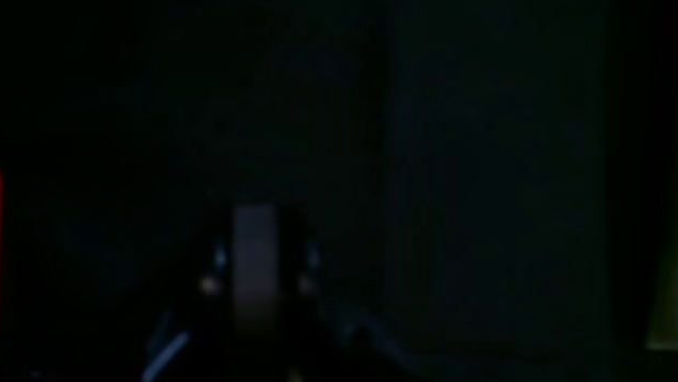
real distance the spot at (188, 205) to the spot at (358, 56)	8.1 cm
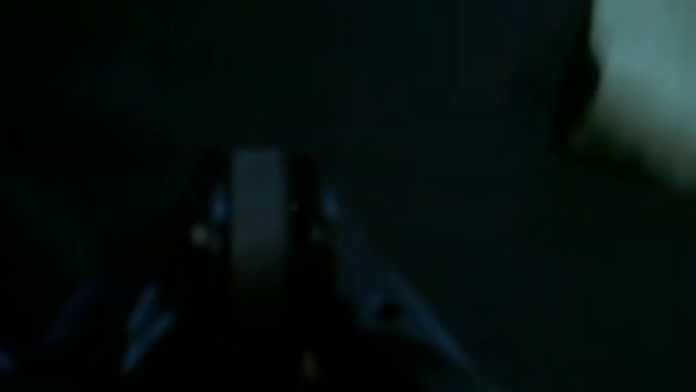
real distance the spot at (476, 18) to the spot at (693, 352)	14.0 cm
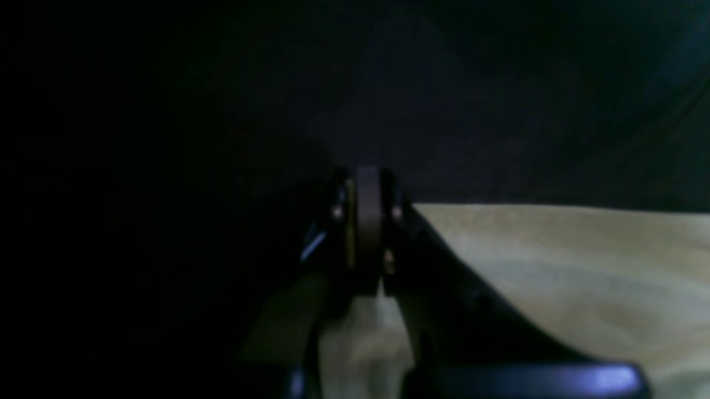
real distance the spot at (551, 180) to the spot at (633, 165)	5.5 cm
